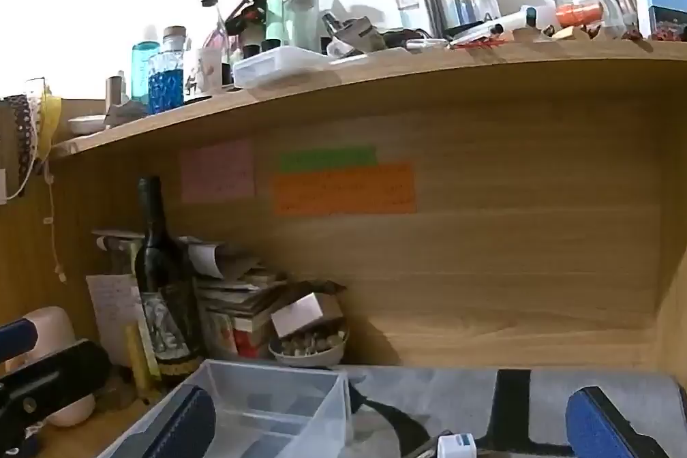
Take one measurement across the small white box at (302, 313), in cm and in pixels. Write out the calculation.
Actual size ~ 9.4 cm
Endpoints: (273, 323), (338, 301)
Apparent size = sqrt((338 - 273)**2 + (323 - 301)**2) = 69 px
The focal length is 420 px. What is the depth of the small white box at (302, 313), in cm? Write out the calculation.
Distance = focal length * actual size / apparent size = 420 * 9.4 / 69 = 57.2 cm
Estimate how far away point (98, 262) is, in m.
0.540
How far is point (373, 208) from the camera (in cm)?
55.5
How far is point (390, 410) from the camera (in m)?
0.454
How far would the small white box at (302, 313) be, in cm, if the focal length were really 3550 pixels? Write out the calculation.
Distance = focal length * actual size / apparent size = 3550 * 9.4 / 69 = 483.6 cm
